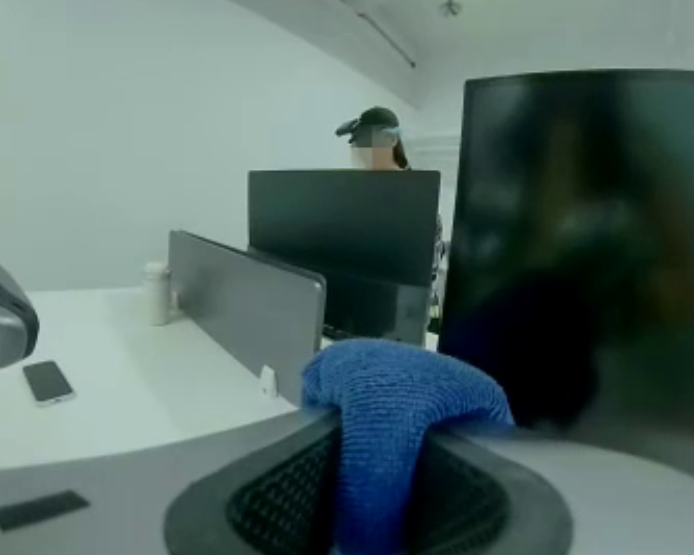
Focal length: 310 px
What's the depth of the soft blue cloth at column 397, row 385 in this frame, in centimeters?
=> About 8.9 cm
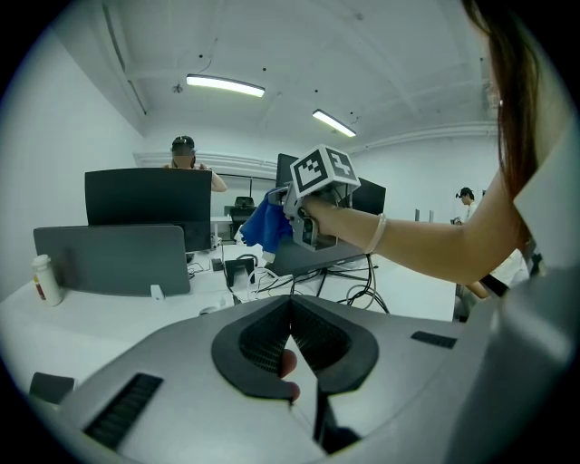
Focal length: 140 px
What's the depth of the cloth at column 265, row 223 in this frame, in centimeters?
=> About 31.2 cm
